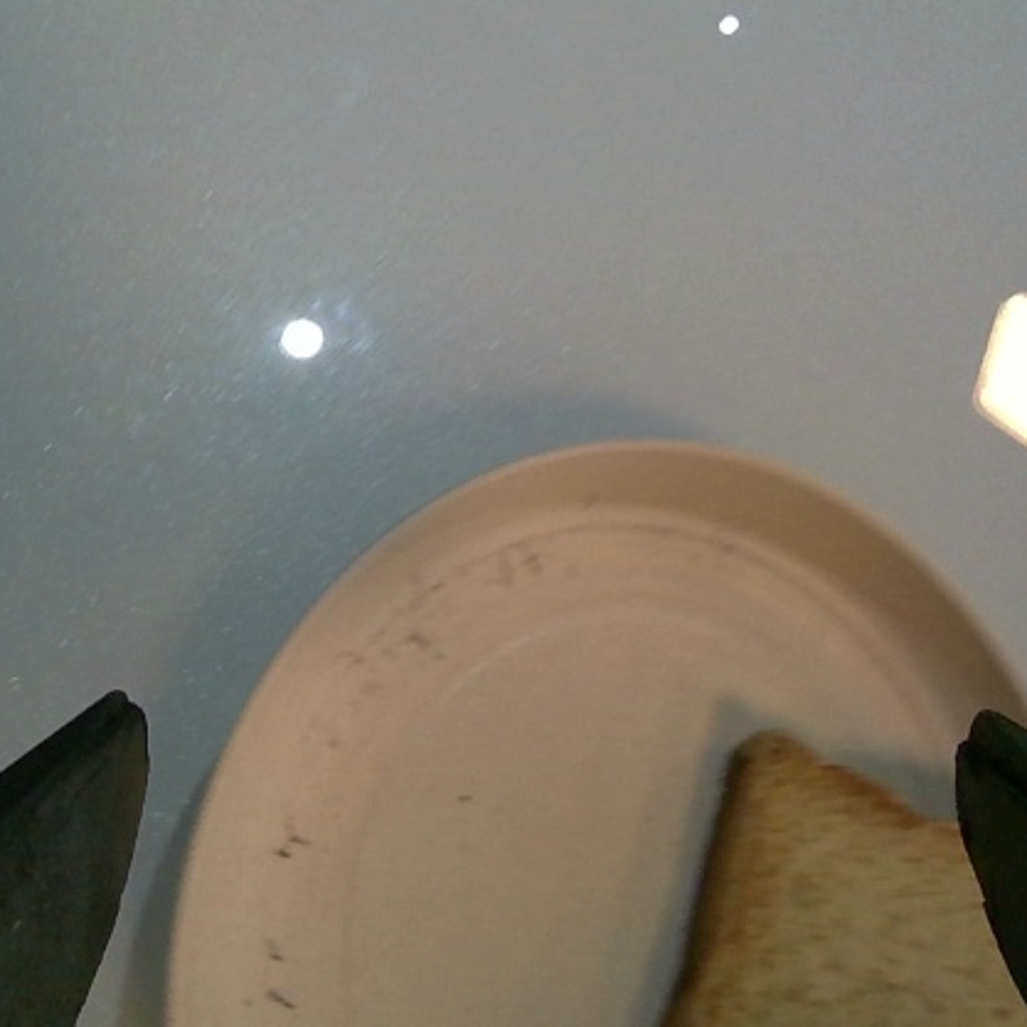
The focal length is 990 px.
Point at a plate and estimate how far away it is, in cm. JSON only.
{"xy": [459, 764], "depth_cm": 22.3}
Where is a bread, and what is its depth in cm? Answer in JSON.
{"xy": [853, 961], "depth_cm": 21.5}
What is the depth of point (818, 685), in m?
0.258
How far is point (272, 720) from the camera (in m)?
0.200
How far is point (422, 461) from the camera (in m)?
0.250
